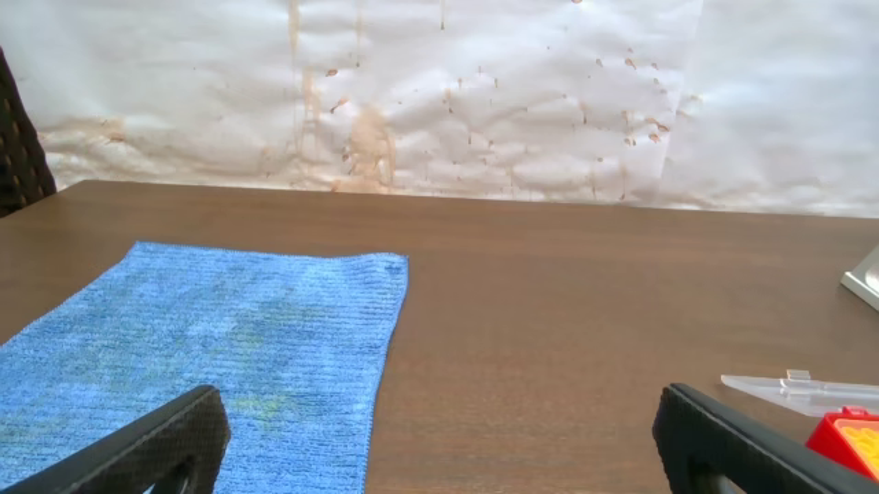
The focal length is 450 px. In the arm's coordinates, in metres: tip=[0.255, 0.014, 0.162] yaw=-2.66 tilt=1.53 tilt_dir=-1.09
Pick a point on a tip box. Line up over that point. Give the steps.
Tip box: at (852, 437)
Going straight down, the gripper lands: below the image
Offset right in the image ≈ 0.214 m
Offset up in the image ≈ 0.098 m
Image right, in the arm's axes = (cos(yaw), sin(yaw)) = (cos(-2.66), sin(-2.66)) = (-0.886, -0.463)
Image up, in the arm's axes = (-sin(yaw), cos(yaw)) = (0.463, -0.886)
Move = offset right * image right + offset up * image up = 0.214 * (-0.886, -0.463) + 0.098 * (0.463, -0.886) = (-0.144, -0.186) m
New position = tip + move = (0.255, 0.014) + (-0.144, -0.186) = (0.111, -0.172) m
Length of the move = sqrt((-0.144)^2 + (-0.186)^2) = 0.235 m
Lined up to begin with (within 0.02 m)? 0.235 >= 0.02, so no
